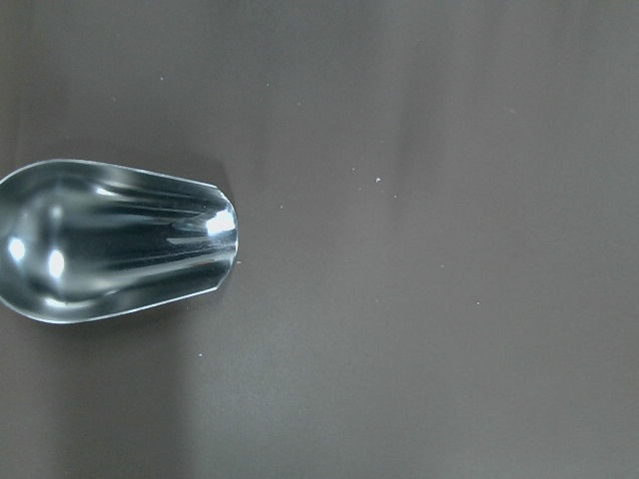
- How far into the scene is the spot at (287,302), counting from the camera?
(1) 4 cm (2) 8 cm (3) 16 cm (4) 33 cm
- 4
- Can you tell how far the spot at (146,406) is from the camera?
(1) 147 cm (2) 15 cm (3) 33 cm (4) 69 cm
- 3
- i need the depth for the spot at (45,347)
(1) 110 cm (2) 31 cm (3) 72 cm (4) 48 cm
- 2
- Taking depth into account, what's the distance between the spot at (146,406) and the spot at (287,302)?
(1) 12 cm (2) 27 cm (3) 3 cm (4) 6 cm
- 1
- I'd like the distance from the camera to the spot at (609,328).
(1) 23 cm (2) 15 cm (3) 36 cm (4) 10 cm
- 3
